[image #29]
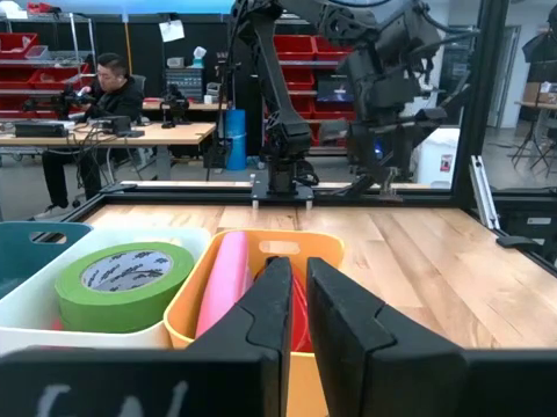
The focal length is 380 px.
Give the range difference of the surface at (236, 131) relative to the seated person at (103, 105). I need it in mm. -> ~1726 mm
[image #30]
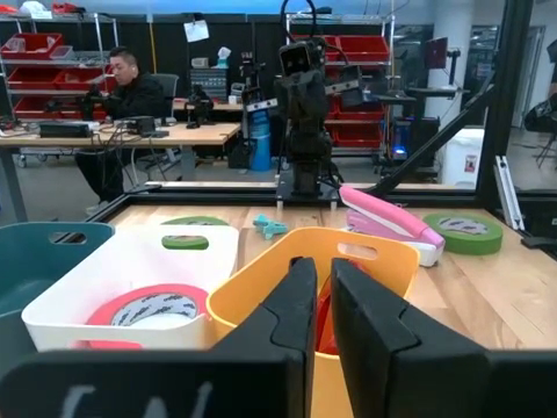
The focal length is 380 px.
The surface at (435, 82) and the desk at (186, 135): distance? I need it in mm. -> ~2667 mm
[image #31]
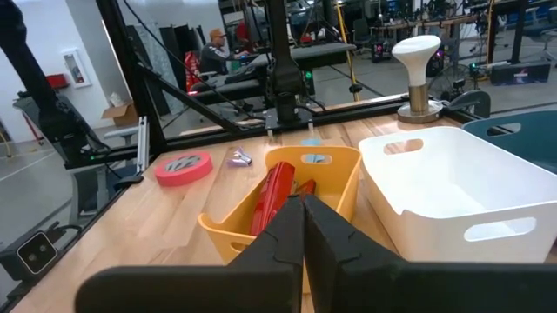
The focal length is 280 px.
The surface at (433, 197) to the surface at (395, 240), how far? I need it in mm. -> ~124 mm
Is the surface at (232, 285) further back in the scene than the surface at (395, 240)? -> no
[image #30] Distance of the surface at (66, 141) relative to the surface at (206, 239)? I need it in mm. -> ~1896 mm
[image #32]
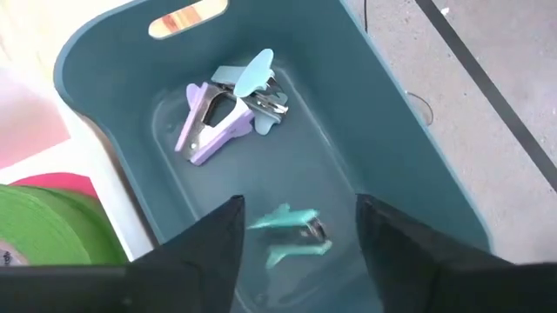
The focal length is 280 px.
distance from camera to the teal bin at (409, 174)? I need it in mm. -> ~167 mm
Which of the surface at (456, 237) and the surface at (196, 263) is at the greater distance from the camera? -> the surface at (456, 237)
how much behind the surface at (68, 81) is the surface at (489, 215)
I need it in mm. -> ~946 mm
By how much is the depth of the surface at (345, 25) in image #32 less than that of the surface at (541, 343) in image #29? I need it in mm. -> 229 mm
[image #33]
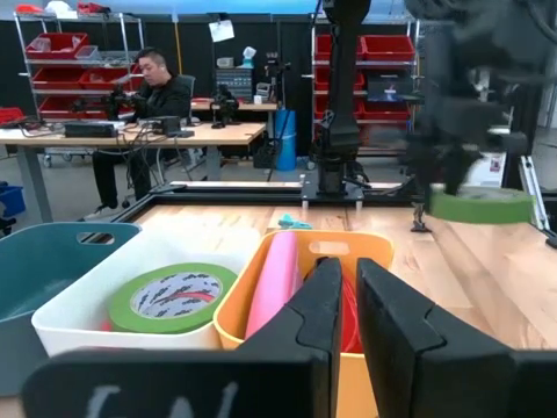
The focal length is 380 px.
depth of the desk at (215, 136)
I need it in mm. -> ~2087 mm
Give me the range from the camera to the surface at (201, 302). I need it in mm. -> ~351 mm
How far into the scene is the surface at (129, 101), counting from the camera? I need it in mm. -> ~2523 mm
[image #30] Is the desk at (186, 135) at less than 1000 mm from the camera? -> no
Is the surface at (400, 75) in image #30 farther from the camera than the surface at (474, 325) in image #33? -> yes
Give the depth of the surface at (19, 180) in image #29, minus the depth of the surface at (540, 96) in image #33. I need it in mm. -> 2949 mm
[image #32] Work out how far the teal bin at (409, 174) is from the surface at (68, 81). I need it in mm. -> ~183 mm
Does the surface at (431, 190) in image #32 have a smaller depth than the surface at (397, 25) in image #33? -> yes
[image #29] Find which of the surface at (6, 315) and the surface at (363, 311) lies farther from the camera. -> the surface at (6, 315)
